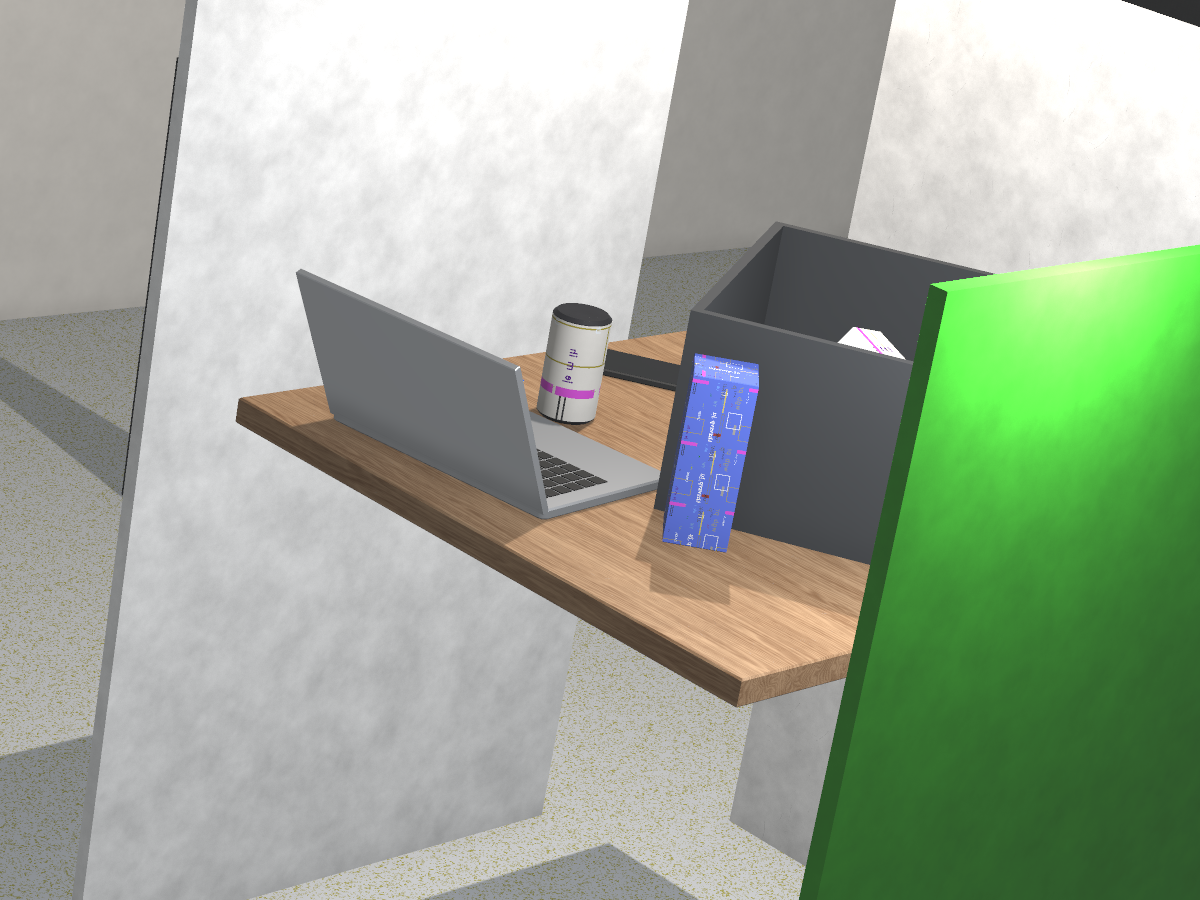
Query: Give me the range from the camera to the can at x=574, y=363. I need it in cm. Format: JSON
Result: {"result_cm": 355}
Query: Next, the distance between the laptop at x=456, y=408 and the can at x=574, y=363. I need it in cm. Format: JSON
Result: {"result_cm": 29}
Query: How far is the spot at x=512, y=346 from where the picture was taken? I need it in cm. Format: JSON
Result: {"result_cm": 397}
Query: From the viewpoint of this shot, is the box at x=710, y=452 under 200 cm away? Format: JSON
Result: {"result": false}
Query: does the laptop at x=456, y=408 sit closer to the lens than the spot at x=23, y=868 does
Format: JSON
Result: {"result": true}
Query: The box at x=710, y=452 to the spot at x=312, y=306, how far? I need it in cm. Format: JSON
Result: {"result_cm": 45}
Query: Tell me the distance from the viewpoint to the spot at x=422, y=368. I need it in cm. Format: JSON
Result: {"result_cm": 329}
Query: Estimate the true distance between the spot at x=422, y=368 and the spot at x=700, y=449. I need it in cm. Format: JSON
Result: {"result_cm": 29}
